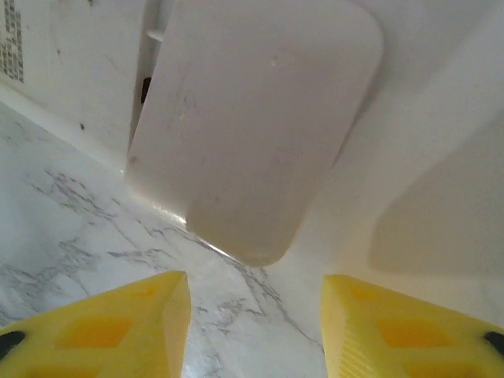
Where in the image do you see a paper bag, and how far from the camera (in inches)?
Can't see any paper bag.
I want to point straight at the skewed rounded white cover seen at (253, 116). In my camera view, up or down?
up
